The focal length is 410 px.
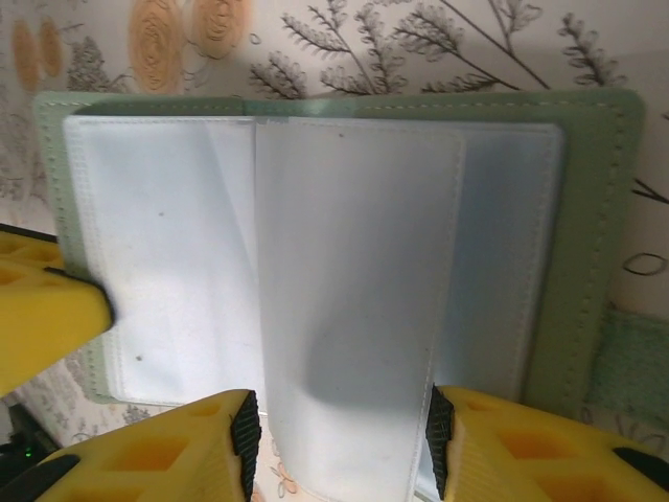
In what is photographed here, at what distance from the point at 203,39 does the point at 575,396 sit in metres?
0.153

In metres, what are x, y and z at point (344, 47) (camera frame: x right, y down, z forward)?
(0.002, -0.053, 0.107)

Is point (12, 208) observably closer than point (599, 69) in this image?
No

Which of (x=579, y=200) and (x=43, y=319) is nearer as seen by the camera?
(x=579, y=200)

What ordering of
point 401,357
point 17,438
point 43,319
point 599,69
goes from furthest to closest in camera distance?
1. point 17,438
2. point 43,319
3. point 401,357
4. point 599,69

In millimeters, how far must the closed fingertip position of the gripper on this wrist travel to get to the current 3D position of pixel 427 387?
20

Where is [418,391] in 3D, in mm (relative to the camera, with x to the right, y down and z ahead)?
(19, 33, 97)

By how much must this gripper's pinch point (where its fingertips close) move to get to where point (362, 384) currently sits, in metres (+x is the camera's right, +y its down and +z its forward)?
(0.005, -0.003, 0.006)

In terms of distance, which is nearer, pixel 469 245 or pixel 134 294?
pixel 469 245

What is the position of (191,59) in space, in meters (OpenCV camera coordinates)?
(-0.053, -0.069, 0.146)

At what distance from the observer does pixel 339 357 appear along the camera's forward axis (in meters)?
0.099

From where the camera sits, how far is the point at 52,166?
11.8cm

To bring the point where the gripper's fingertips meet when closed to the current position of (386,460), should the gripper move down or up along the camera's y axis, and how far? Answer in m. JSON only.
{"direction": "down", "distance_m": 0.019}

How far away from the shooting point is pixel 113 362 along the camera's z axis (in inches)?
5.44

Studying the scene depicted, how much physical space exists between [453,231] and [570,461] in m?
0.045

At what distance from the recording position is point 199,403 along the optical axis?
0.082m

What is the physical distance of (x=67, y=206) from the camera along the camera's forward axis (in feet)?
0.397

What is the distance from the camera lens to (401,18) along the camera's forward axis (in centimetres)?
9.6

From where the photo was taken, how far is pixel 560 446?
6.6 centimetres

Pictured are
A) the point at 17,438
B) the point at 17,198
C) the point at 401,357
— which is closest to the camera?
the point at 401,357

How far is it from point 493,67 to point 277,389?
0.098 metres

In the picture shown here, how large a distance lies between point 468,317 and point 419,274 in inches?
0.59

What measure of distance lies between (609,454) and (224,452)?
6.1 cm

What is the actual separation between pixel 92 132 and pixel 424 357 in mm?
107

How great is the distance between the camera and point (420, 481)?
4.35 inches

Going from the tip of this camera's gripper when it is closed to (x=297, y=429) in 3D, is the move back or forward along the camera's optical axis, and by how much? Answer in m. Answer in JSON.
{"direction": "forward", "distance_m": 0.019}

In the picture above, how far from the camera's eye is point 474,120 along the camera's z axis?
0.271 feet
